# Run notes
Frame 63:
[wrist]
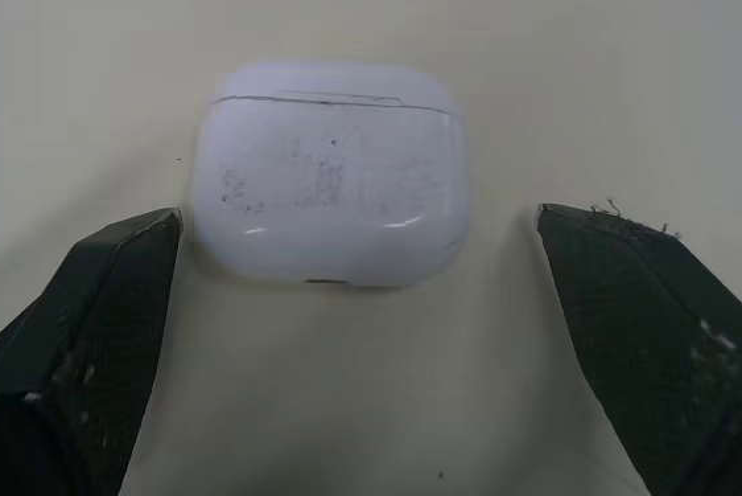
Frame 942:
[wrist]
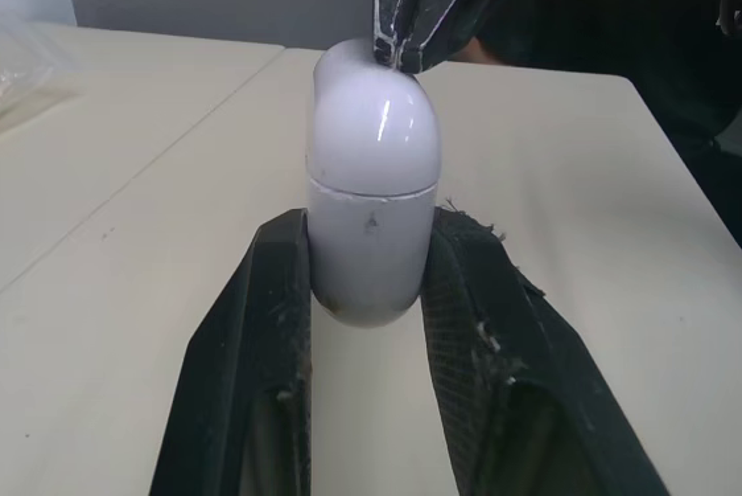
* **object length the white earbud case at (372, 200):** 1.6in
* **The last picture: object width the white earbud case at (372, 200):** 0.7in
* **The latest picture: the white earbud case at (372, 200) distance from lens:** 2.9in
